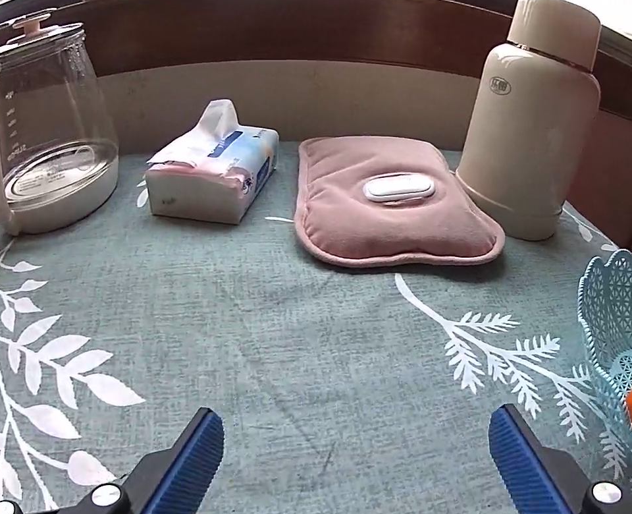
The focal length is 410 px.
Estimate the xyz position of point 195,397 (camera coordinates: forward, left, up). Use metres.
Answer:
(0.202, 0.066, -0.073)

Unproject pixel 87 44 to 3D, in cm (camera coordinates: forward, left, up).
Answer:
(43.5, 31.6, 29.7)

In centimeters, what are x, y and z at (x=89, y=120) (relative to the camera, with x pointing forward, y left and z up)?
(33.8, 22.4, 13.8)

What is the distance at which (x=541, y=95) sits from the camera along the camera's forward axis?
298 millimetres

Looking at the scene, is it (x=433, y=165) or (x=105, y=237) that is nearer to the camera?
(x=105, y=237)

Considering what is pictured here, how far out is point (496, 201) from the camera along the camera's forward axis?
1.187 ft

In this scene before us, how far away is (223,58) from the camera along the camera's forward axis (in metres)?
0.487

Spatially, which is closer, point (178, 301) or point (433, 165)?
point (178, 301)

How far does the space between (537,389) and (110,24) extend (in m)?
0.613

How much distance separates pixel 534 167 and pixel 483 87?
90 millimetres

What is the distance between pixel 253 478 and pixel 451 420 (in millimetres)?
108

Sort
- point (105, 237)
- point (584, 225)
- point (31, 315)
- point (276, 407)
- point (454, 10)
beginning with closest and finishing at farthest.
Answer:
point (276, 407), point (31, 315), point (105, 237), point (584, 225), point (454, 10)

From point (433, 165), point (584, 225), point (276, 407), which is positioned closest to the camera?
point (276, 407)

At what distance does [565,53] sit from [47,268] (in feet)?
1.561

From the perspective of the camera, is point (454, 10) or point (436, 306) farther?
point (454, 10)

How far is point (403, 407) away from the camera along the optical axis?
202 mm

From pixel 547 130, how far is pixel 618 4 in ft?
2.291

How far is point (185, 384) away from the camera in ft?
0.684

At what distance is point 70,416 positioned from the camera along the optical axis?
0.595 ft

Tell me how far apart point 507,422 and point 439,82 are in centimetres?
56.1

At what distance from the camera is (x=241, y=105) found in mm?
526

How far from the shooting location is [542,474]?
7.0 cm

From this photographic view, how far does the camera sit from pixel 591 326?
0.752 feet
